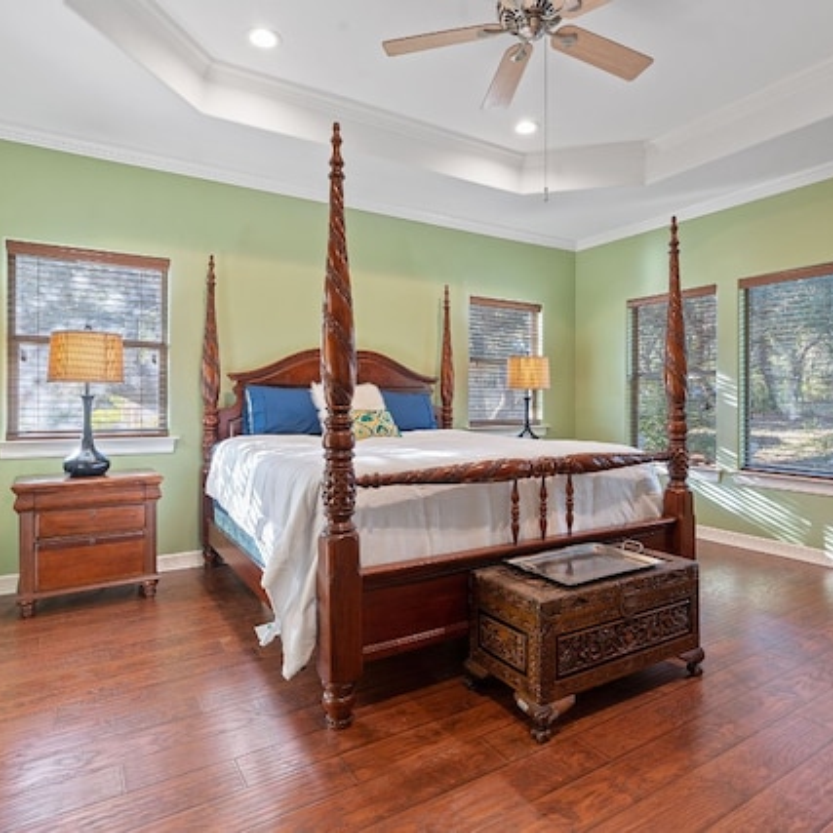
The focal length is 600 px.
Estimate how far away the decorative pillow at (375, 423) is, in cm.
406.2
